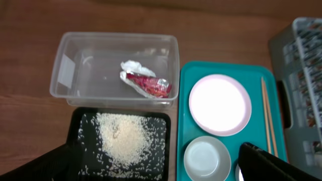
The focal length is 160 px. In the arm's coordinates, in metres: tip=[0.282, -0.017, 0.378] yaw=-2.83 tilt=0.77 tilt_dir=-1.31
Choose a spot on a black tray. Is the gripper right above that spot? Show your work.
Black tray: pixel (83, 123)
Going straight down, the gripper lands at: (152, 145)
Error right in the image ≈ -0.205 m
Error up in the image ≈ 0.056 m
Image right, in the arm's axes = (cos(yaw), sin(yaw)) = (cos(-2.83), sin(-2.83)) = (-0.952, -0.307)
Image up, in the arm's axes = (-sin(yaw), cos(yaw)) = (0.307, -0.952)
Move = error right * image right + error up * image up = -0.205 * (-0.952, -0.307) + 0.056 * (0.307, -0.952) = (0.212, 0.010) m
New position = tip + move = (0.282, -0.017) + (0.212, 0.010) = (0.494, -0.007) m
Length of the move = sqrt(0.212^2 + 0.010^2) = 0.212 m
Lined up (within 0.02 m)? 0.212 >= 0.02, so no
